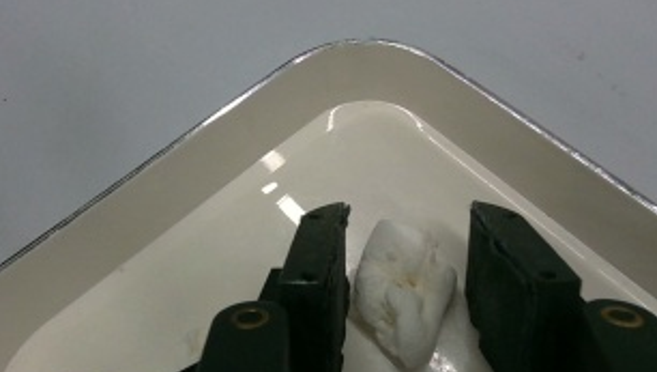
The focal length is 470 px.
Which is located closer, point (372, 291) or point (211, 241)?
point (372, 291)

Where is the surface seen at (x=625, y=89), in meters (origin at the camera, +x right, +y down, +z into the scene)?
(0.088, -0.029, 0.132)

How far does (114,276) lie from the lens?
0.421ft

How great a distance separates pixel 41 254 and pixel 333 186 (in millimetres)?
74

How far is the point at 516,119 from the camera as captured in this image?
0.362 ft

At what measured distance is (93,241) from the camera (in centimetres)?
12.3

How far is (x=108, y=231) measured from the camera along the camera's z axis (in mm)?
124

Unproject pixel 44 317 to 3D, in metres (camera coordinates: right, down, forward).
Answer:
(-0.072, 0.034, 0.123)

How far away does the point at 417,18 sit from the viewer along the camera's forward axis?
0.162 metres

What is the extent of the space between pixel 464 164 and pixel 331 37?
0.069m

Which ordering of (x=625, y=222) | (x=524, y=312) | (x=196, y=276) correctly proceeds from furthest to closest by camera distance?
(x=196, y=276) → (x=625, y=222) → (x=524, y=312)

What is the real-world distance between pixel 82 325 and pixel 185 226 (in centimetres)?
3.5

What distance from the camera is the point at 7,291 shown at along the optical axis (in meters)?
0.117

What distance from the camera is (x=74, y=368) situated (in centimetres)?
11.7

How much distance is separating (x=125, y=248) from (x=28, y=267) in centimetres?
2.1

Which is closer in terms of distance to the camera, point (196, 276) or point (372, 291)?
point (372, 291)

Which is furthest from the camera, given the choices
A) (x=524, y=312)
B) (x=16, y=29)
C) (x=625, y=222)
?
(x=16, y=29)

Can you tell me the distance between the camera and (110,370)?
4.52 inches

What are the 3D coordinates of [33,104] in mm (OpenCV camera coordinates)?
(-102, -28, 172)

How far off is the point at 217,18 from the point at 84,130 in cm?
6.1

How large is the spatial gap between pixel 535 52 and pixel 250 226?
0.103 metres

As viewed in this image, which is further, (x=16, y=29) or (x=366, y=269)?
(x=16, y=29)

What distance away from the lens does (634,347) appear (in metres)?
0.056
